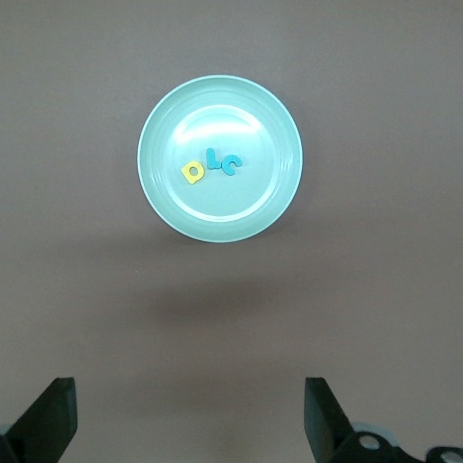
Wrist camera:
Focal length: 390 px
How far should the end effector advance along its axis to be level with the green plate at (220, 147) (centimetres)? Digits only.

33

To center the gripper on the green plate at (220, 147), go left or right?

right

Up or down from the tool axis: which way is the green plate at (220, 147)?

up

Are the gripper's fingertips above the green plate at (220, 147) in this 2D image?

no

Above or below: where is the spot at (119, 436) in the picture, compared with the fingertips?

below

